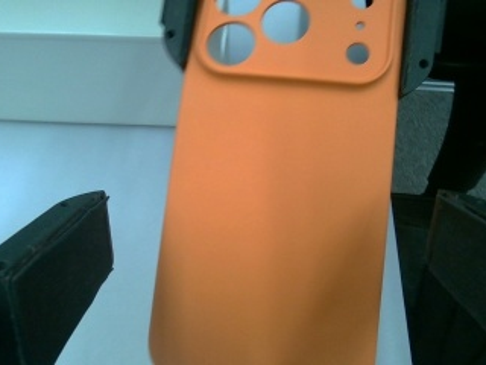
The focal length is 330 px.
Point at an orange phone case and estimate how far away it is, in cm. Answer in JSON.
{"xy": [268, 282], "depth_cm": 10.0}
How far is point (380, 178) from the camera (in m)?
0.101
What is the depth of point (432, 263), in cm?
9.0
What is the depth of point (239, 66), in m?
0.106
